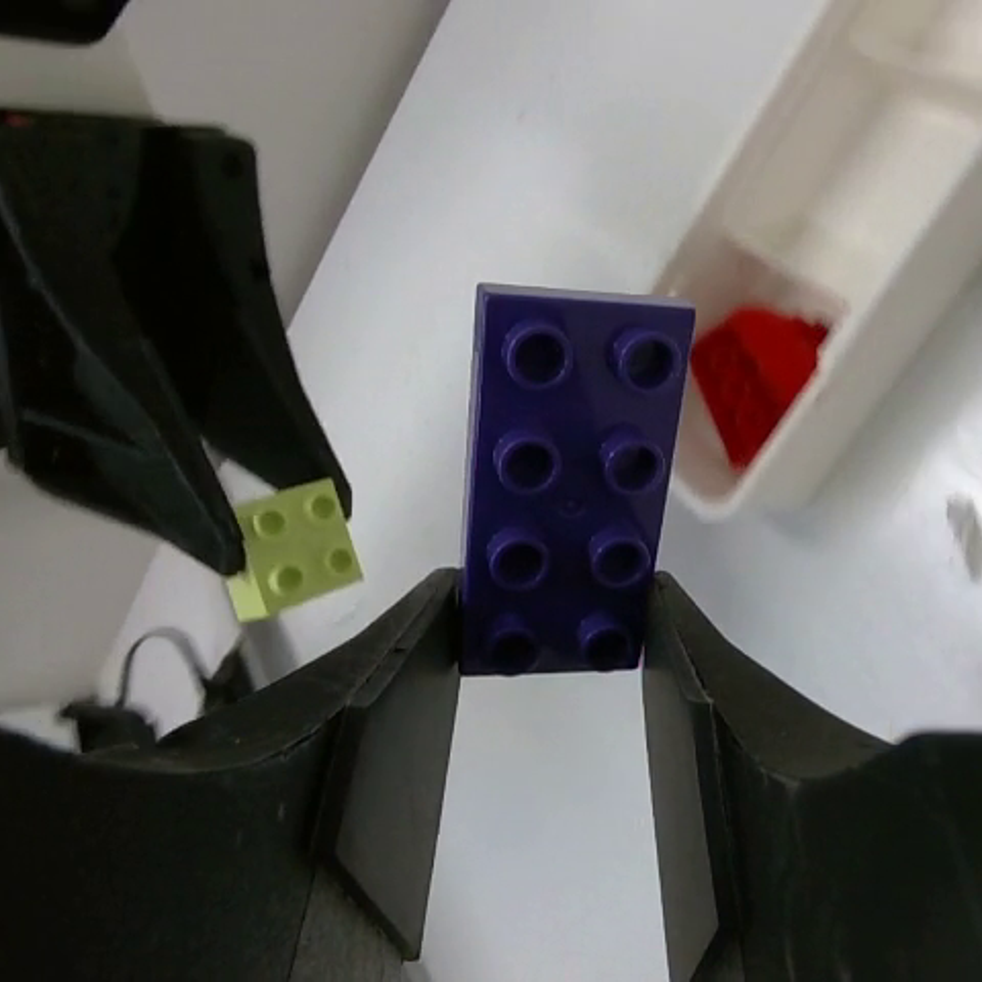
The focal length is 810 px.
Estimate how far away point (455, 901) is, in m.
0.457
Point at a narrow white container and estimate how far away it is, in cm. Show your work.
Position in the image: (917, 117)
Edge pixels: (754, 131), (963, 282)
Span in the image = √((963 - 754)² + (282 - 131)²) = 258 px
Actual span ≈ 10.3 cm
Depth = focal length · actual span / span in the image = 810 · 10.3 / 258 = 32.3 cm
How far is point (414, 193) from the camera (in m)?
0.599
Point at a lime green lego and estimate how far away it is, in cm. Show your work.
Position in the image: (303, 561)
Edge pixels: (268, 498), (302, 603)
Span in the image = √((302 - 268)² + (603 - 498)²) = 110 px
Actual span ≈ 2.9 cm
Depth = focal length · actual span / span in the image = 810 · 2.9 / 110 = 21.4 cm
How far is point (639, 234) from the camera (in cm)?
43.7
